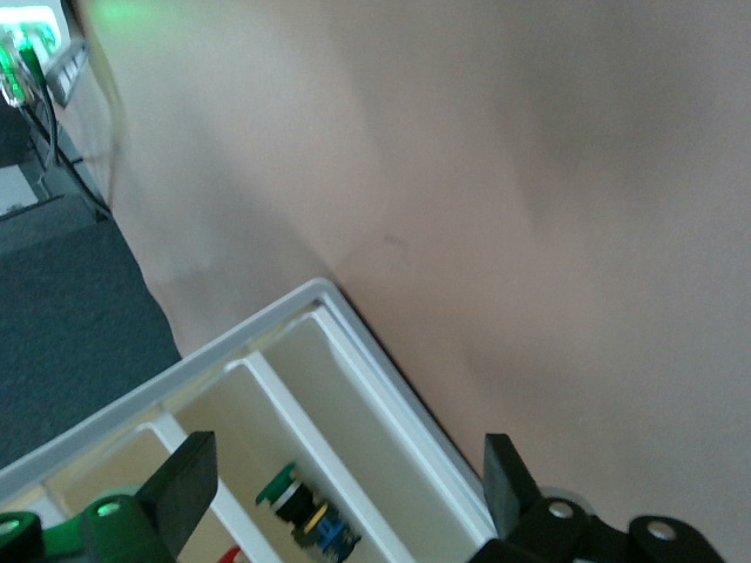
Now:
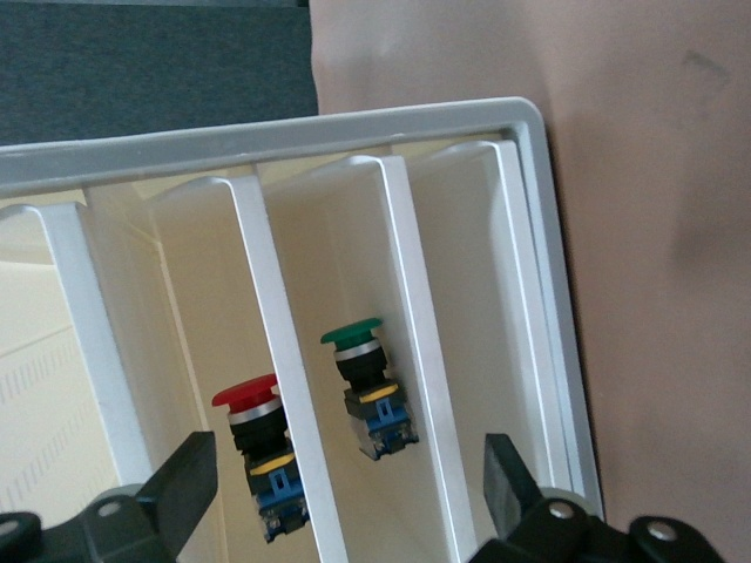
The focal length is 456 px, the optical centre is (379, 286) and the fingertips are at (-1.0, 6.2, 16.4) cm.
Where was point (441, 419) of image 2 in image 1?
[364, 508]
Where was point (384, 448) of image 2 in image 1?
[340, 557]
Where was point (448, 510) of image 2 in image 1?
out of view
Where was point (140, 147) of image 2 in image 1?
[79, 433]
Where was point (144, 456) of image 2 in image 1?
out of view
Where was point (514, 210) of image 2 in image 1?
[344, 347]
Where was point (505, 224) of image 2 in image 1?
[342, 358]
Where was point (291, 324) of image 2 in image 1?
[232, 497]
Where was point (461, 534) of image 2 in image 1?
out of view
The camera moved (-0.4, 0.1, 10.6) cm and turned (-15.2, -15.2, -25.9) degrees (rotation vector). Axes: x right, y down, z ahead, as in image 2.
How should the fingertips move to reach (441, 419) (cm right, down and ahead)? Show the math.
Same point in image 1: (364, 508)
Lens distortion: small
With the camera's turn undone = (364, 508) rotated by (15.2, 15.2, 25.9) degrees = (416, 376)
Shift in y = 376 − 419 = -43 px
Pixels from centre = 376 − 286 = 90 px
Depth = (focal length × move down − pixels from centre × move ahead) ÷ shift = (456 × 0.1 − 90 × 10.6) ÷ (-43) = (45.6 − 954) ÷ (-43) = -908.4 ÷ (-43) = 21.1 cm
Right of the camera = (x − centre x) × depth ÷ focal length = (441 − 379) × 21.1 ÷ 456 = 2.9 cm
Down from the camera = (y − centre y) × depth ÷ focal length = (419 − 286) × 21.1 ÷ 456 = 6.2 cm
From the fingertips = (right, down, depth) − fingertips = (2.9, 6.2, 21.1) − (-1.0, 6.2, 16.4) = (3.9, 0.0, 4.7) cm
If I closed now, would that point be between the fingertips? no
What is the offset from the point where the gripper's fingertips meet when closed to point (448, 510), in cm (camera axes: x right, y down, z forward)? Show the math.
Same point in image 1: out of view, so can't triangulate
Depth ≈ 22.4 cm
Right of the camera = (x − centre x) × depth ÷ focal length = (448 − 379) × 22.4 ÷ 456 = 3.4 cm
Down from the camera = (y − centre y) × depth ÷ focal length = (510 − 286) × 22.4 ÷ 456 = 11.0 cm
From the fingertips = (right, down, depth) − fingertips = (3.4, 11.0, 22.4) − (-1.0, 6.2, 16.4) = (4.4, 4.8, 6.0) cm
If I closed now, would that point be between the fingertips? no
